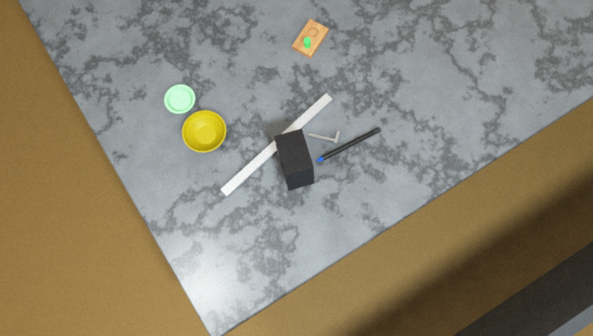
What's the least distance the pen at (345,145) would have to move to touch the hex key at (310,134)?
0.5 cm

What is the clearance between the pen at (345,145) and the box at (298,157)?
1.3 cm

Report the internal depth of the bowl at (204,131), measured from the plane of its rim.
2.2 cm

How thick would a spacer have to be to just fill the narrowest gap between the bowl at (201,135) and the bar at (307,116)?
6.0 cm

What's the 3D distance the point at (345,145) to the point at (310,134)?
6.8 cm

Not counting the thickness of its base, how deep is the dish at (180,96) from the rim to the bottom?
0.9 cm

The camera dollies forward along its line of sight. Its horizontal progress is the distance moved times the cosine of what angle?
74 degrees

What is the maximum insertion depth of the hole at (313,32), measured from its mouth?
0.6 cm

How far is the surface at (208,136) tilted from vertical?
90 degrees

